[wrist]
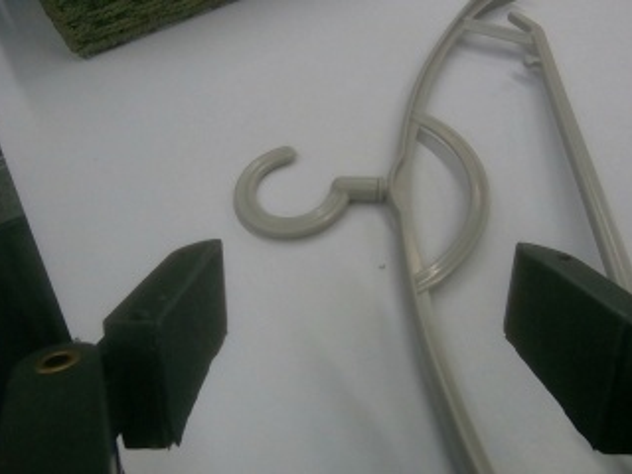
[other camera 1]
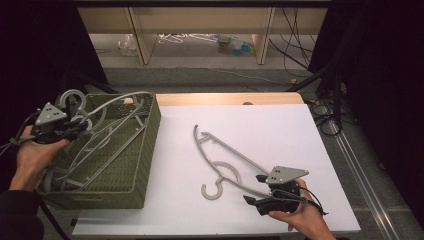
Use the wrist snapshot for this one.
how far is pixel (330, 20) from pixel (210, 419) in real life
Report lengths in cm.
29.9 cm
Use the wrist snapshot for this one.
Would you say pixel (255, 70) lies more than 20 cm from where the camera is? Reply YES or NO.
YES
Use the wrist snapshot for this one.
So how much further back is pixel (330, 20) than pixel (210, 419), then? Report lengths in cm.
16.0 cm
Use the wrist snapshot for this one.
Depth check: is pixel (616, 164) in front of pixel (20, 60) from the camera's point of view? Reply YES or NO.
YES
